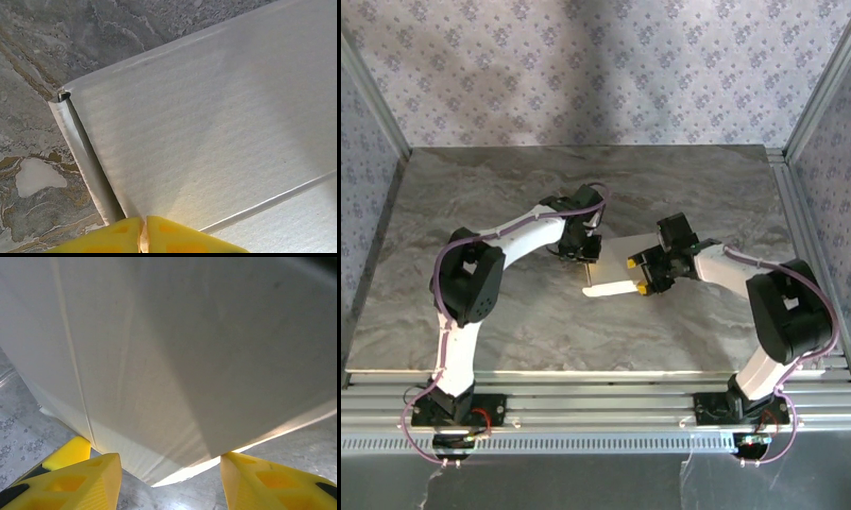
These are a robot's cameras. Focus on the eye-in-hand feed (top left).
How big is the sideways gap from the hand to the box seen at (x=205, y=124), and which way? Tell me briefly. About 26 millimetres right, I think.
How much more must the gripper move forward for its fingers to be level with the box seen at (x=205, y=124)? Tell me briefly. Approx. 26 millimetres.
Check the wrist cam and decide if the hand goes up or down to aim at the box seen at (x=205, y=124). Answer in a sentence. Move the hand up.
